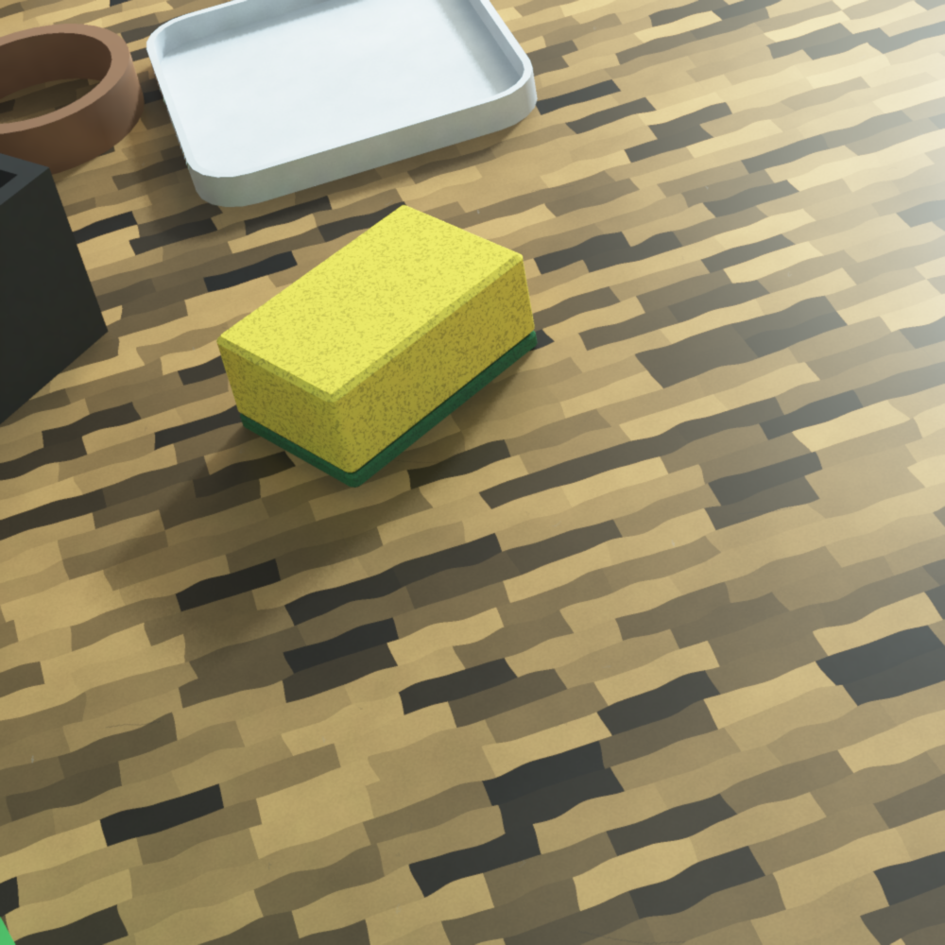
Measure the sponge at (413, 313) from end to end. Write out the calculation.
Physical size: about 10.6 cm
Edges: (259, 434), (500, 246)
Apparent size = sqrt((500 - 259)^2 + (434 - 246)^2) = 306 px
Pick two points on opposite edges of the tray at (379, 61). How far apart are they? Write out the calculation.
Physical size: about 15.0 cm
Edges: (172, 123), (504, 24)
Apparent size = sqrt((504 - 172)^2 + (123 - 24)^2) = 346 px
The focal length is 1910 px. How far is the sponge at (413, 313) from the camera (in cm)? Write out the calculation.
Distance from the camera = focal length * physical size / apparent size = 1910 * 10.6 / 306 = 66.2 cm
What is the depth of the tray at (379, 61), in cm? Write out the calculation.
Distance from the camera = focal length * physical size / apparent size = 1910 * 15.0 / 346 = 82.8 cm
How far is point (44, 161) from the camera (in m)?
0.824
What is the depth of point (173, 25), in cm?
88.4
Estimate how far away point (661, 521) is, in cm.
61.0
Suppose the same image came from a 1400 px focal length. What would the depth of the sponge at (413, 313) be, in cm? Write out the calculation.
Distance from the camera = focal length * physical size / apparent size = 1400 * 10.6 / 306 = 48.5 cm
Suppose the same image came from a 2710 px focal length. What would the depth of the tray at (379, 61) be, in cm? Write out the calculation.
Distance from the camera = focal length * physical size / apparent size = 2710 * 15.0 / 346 = 117.5 cm
